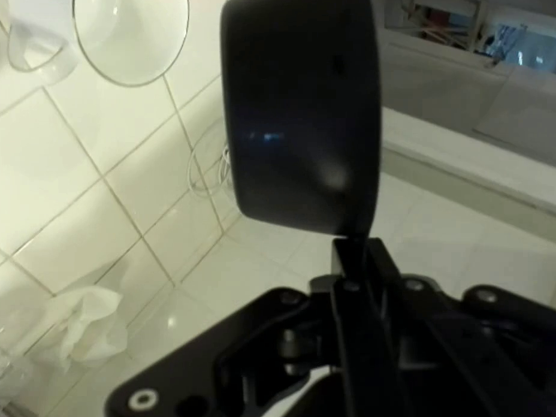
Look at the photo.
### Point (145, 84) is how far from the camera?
454 mm

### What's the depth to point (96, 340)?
504 mm

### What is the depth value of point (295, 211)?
138 mm

